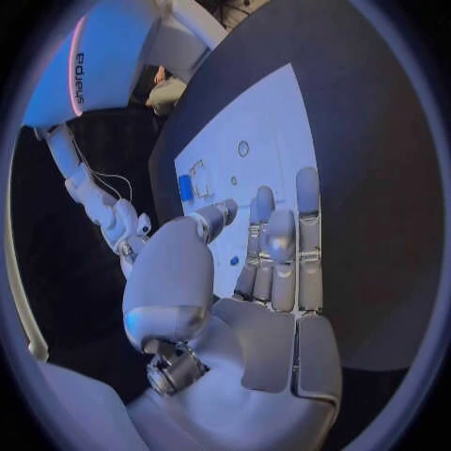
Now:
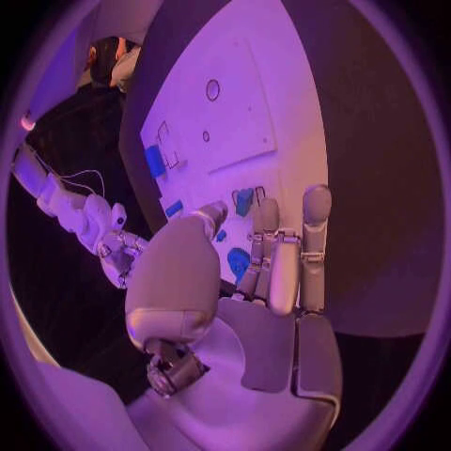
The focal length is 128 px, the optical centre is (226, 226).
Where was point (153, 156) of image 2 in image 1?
[185, 184]
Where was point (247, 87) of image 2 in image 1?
[267, 152]
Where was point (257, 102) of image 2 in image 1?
[273, 165]
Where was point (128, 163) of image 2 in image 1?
[155, 181]
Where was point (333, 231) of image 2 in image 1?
[323, 264]
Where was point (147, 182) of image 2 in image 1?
[173, 204]
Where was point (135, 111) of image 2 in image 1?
[173, 140]
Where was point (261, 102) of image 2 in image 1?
[276, 165]
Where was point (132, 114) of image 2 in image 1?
[168, 141]
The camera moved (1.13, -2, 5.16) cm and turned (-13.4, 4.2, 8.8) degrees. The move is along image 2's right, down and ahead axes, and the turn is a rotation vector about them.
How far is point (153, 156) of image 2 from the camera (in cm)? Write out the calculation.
In image 1: (185, 184)
Lens distortion: too large to triangulate
Depth ≈ 23.9 cm
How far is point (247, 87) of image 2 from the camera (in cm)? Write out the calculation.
In image 1: (267, 152)
Lens distortion: too large to triangulate
Depth ≈ 10.4 cm
